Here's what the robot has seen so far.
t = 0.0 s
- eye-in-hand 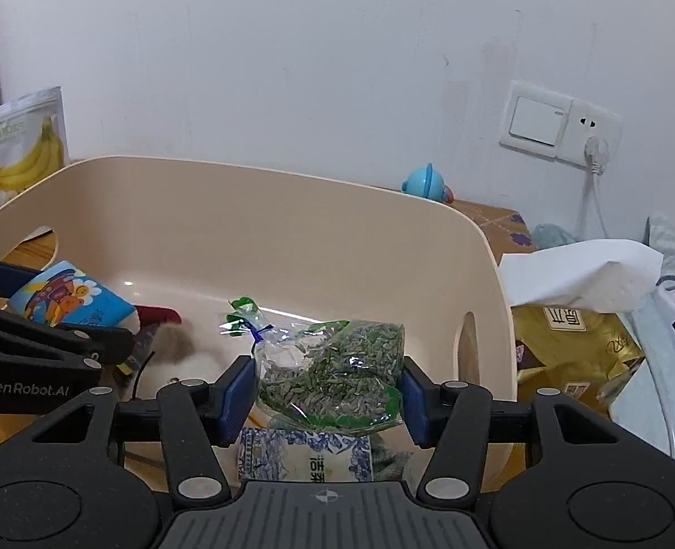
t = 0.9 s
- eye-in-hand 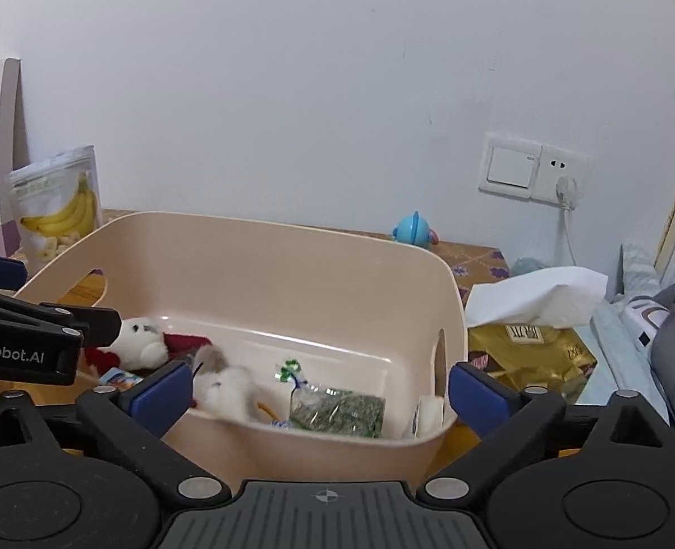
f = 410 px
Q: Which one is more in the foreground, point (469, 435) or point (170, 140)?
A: point (469, 435)
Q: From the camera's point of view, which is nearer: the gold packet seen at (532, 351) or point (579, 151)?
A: the gold packet seen at (532, 351)
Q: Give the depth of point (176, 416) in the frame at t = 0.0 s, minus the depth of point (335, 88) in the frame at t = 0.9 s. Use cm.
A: -45.7 cm
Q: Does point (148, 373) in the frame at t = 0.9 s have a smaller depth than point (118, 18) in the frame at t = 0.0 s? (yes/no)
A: yes
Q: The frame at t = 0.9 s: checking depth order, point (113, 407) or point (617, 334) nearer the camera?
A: point (113, 407)
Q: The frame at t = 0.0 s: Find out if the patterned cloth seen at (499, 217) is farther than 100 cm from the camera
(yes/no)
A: no
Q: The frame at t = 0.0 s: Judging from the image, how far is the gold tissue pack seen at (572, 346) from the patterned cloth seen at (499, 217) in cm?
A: 31.1 cm
